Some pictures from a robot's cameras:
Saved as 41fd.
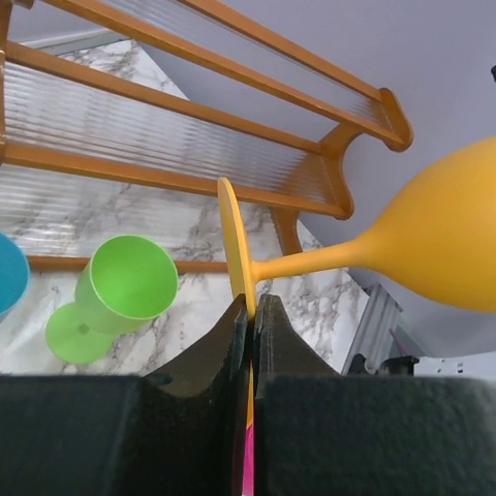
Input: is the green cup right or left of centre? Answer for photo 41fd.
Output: Left
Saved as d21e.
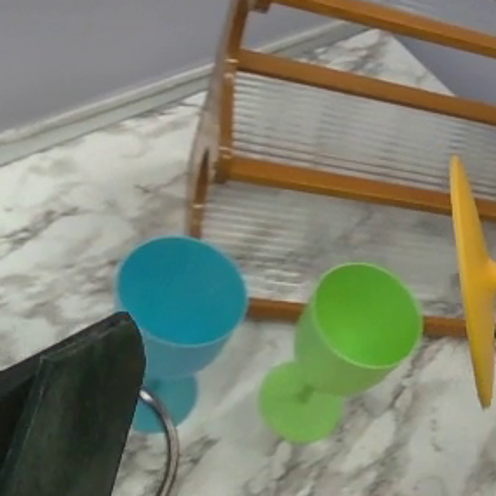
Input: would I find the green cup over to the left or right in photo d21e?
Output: Right
